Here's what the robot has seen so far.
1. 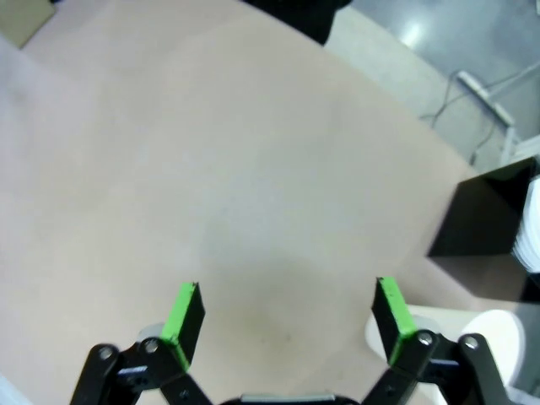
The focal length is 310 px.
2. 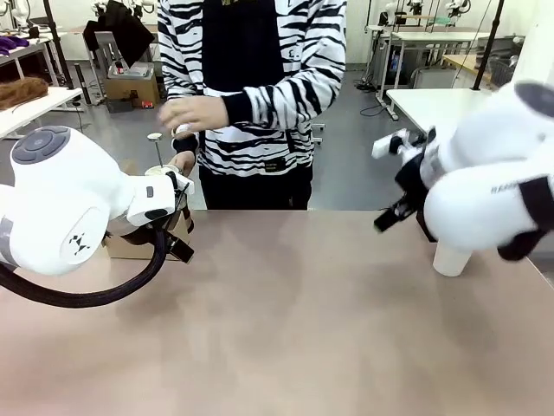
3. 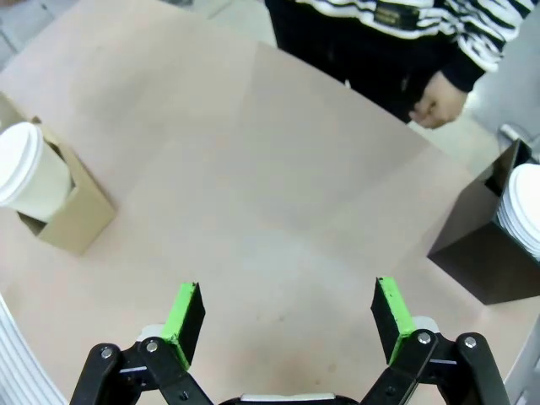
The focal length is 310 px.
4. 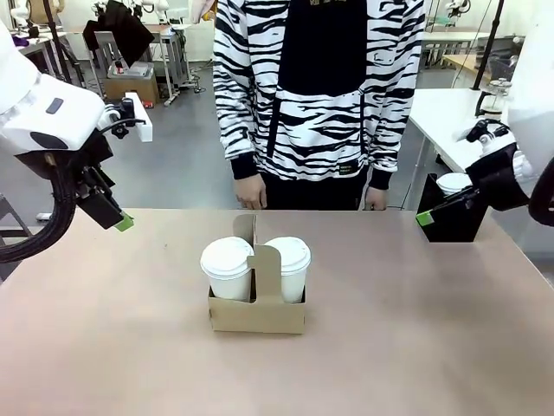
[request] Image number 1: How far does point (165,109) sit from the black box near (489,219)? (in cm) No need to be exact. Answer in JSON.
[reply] {"answer_cm": 36}
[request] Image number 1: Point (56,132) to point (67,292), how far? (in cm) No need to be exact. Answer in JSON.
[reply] {"answer_cm": 19}
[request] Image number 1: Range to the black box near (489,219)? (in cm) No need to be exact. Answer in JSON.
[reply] {"answer_cm": 25}
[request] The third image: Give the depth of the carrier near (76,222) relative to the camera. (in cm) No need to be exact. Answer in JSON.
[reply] {"answer_cm": 31}
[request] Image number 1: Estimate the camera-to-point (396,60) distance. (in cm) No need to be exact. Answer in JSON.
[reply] {"answer_cm": 136}
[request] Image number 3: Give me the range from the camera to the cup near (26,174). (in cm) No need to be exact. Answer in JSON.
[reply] {"answer_cm": 27}
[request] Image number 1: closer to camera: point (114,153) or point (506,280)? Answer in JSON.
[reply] {"answer": "point (506,280)"}
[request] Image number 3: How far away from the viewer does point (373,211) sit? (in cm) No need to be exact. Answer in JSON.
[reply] {"answer_cm": 36}
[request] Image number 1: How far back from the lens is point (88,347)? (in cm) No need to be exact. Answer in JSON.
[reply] {"answer_cm": 27}
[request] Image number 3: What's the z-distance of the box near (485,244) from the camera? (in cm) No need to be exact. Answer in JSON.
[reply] {"answer_cm": 23}
